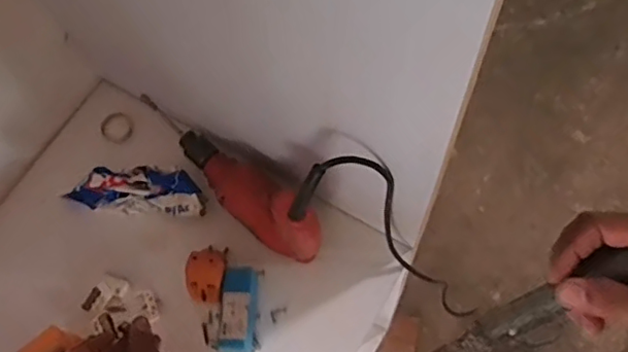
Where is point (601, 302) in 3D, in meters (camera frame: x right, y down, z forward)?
(0.190, 0.084, 0.399)

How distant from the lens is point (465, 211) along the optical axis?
5.133ft

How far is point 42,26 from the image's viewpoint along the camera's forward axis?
652 mm

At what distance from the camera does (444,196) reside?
1.564 m

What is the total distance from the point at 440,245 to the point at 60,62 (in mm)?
1072

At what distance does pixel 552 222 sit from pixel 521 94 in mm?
364

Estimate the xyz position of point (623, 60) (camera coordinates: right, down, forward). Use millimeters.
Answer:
(905, -340, 1751)

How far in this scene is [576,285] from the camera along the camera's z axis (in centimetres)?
40.8

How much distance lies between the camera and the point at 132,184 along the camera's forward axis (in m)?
0.699

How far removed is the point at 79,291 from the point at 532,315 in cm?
50.4

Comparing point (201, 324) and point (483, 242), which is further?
point (483, 242)

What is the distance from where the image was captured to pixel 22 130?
2.337 ft

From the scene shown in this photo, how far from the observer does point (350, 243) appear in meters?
0.703

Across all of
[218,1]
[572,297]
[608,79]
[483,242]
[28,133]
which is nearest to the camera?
[572,297]

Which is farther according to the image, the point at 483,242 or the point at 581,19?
the point at 581,19

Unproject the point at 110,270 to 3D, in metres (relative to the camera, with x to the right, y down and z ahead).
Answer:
(-0.239, 0.111, 0.701)

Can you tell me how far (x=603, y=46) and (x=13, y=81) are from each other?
5.424ft

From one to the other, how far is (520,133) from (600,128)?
8.84 inches

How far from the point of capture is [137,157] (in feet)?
2.497

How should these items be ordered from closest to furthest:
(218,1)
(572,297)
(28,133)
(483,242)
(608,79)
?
1. (572,297)
2. (218,1)
3. (28,133)
4. (483,242)
5. (608,79)

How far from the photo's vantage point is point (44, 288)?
694 millimetres

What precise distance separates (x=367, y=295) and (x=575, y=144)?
117.5 centimetres

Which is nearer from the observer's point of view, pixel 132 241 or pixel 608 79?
pixel 132 241
